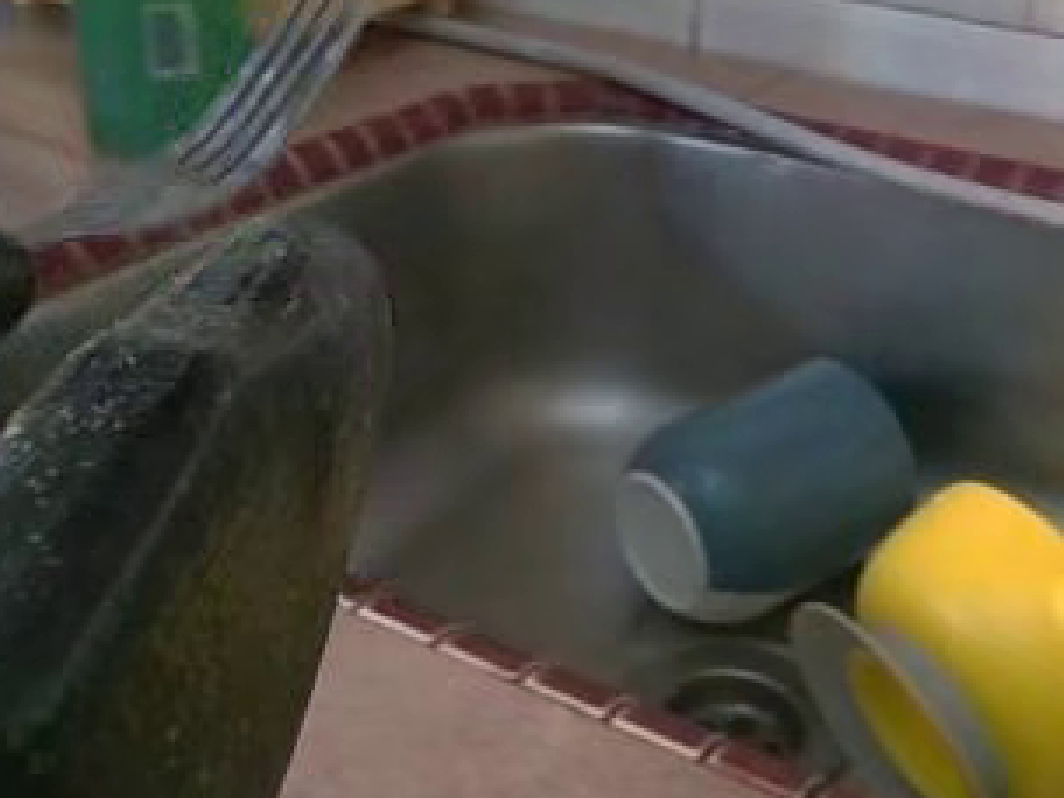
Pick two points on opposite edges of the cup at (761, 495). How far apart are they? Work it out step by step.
Real size ≈ 11.1 cm
Edge pixels: (628, 562), (897, 427)
Size in pixels = √((897 − 628)² + (562 − 427)²) = 301 px
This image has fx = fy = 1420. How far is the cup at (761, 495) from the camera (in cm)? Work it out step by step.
Distance from the camera = focal length × real size / size in pixels = 1420 × 11.1 / 301 = 52.4 cm
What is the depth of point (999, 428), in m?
0.56
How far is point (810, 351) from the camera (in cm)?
58.8
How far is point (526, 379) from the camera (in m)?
0.61
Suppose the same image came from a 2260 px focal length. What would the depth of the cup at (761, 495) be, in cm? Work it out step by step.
Distance from the camera = focal length × real size / size in pixels = 2260 × 11.1 / 301 = 83.3 cm
